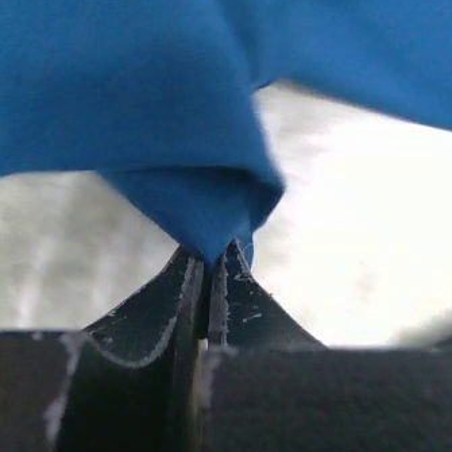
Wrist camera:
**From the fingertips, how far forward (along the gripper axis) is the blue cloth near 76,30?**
83 mm.

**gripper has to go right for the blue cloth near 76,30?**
No.

